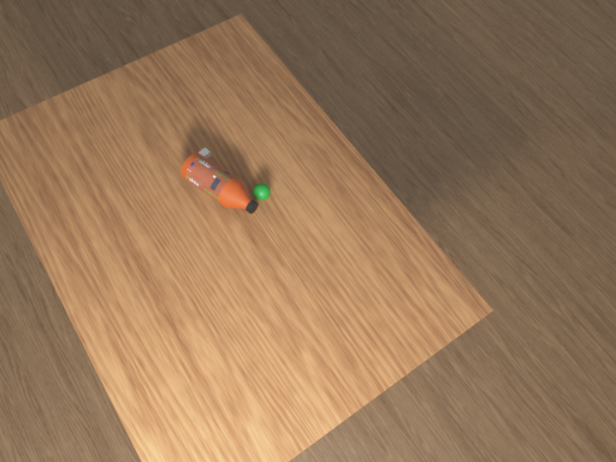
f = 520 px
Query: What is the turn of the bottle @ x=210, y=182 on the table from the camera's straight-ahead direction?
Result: approximately 58°
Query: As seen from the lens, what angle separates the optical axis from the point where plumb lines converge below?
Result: approximately 26°
